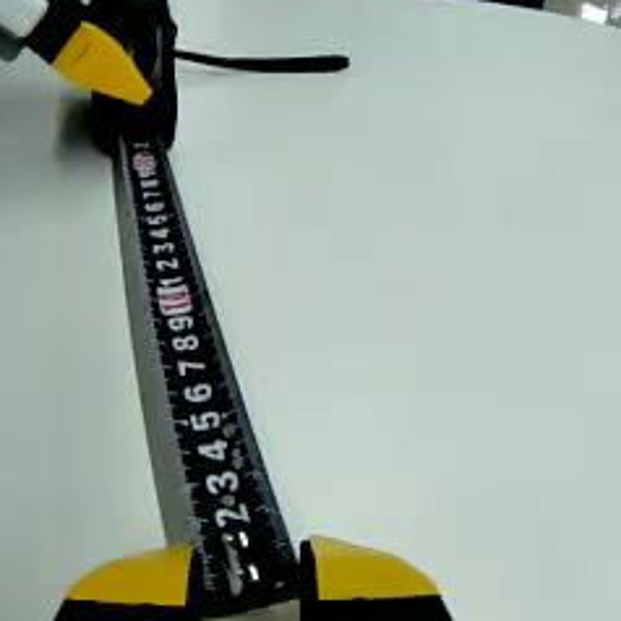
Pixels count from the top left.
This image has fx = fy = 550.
Query: Check whether the width of the tape measure near <215, 494> is under 5.9 centimetres. Return a boolean.
Result: True
Query: What depth would a depth sensor at the camera report for the tape measure near <215, 494> (cm)?
Result: 13.6 centimetres.
